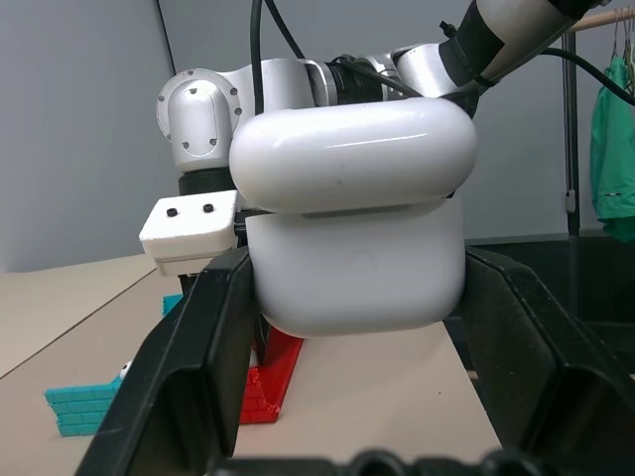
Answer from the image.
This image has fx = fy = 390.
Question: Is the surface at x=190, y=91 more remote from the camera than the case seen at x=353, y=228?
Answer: Yes.

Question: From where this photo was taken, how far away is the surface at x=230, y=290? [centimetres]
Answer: 7.6 cm.

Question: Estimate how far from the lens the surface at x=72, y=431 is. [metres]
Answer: 0.236 m.

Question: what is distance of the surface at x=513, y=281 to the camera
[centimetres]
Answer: 7.2 cm.

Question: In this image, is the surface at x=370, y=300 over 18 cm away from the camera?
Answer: No.

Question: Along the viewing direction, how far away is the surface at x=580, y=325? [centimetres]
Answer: 6.2 cm.

